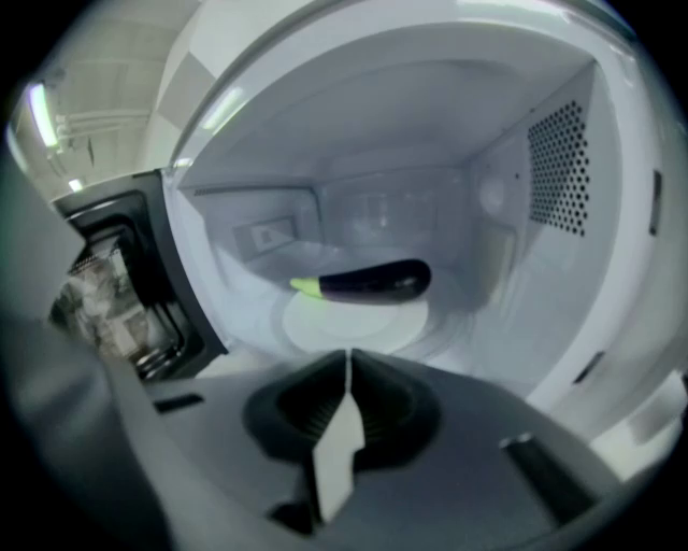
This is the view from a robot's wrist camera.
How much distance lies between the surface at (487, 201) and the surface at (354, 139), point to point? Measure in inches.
about 6.6 in

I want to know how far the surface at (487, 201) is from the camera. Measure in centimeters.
about 12.0 cm

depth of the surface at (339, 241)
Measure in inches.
about 13.8 in

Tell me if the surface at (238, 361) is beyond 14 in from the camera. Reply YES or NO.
NO

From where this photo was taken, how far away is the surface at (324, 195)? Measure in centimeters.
about 31.3 cm

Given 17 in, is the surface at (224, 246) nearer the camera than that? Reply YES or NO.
YES

